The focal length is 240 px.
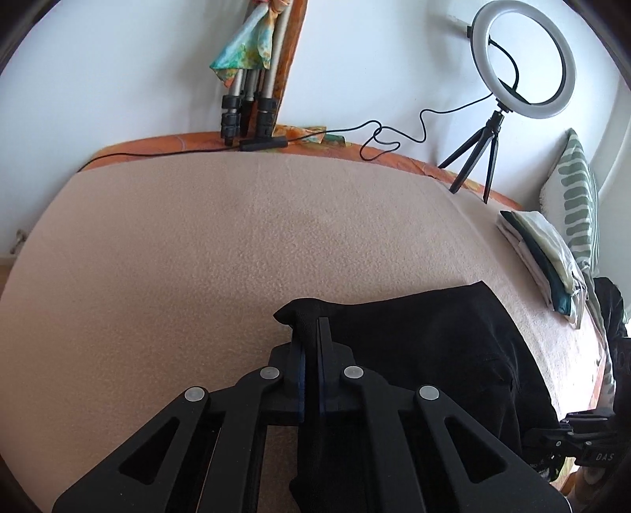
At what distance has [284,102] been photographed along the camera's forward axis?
33.3cm

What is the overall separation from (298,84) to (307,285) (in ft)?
1.086

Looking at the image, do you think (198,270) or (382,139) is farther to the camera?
(382,139)

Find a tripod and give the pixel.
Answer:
(521, 67)

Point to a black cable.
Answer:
[380, 139]

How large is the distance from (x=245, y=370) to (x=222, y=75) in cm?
32.5

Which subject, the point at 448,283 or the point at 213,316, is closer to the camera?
the point at 213,316

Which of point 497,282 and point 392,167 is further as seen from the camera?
point 392,167

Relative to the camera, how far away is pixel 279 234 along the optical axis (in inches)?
8.07

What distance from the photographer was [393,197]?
0.973 feet

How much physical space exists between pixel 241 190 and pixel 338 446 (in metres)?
0.234

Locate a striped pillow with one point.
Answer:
[576,197]

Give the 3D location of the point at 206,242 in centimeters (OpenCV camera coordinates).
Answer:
(-8.5, -1.5, 18.1)

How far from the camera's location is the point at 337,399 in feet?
0.208

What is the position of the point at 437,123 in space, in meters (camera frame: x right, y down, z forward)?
(0.264, -0.288, 0.394)

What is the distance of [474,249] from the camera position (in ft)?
0.881

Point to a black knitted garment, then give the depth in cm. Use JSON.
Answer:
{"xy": [426, 347], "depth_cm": 13.2}

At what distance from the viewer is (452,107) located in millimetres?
362

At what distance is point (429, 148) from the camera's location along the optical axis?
44.4 cm

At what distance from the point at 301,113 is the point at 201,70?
0.616ft

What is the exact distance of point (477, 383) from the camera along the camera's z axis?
0.117 meters

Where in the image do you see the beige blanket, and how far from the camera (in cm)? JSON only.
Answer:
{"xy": [221, 245], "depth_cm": 18.4}
